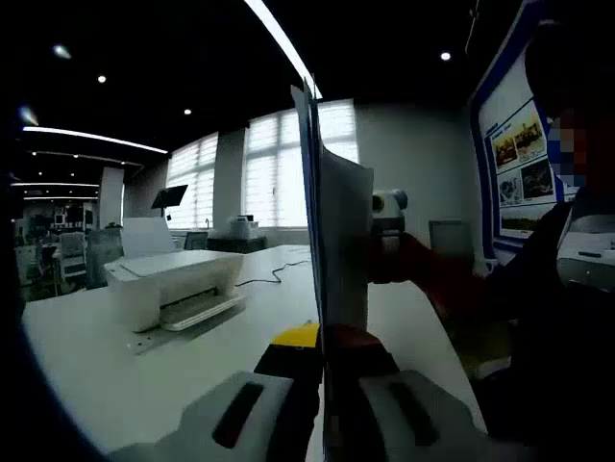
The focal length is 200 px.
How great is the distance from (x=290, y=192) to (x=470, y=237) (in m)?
2.225

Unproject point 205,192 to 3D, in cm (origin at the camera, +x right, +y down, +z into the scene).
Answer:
(-205.5, -65.2, 311.1)

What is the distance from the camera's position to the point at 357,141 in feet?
7.863

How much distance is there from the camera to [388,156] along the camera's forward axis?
2.292 meters

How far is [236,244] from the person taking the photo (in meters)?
2.358

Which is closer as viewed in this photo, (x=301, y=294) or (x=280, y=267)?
(x=301, y=294)

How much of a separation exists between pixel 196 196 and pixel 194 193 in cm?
8.6

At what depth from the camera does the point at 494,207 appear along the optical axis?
1528 mm

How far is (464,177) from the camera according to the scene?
1.989 metres

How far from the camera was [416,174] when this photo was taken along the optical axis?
2.195 meters

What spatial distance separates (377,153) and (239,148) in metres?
2.078

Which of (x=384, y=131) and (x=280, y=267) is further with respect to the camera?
(x=384, y=131)

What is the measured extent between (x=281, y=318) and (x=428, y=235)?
219.3 cm

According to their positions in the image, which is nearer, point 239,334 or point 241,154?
point 239,334

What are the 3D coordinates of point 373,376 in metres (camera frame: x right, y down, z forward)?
(0.018, 0.051, 0.055)

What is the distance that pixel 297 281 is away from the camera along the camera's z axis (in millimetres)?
812

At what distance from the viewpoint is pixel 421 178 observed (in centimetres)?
217.8
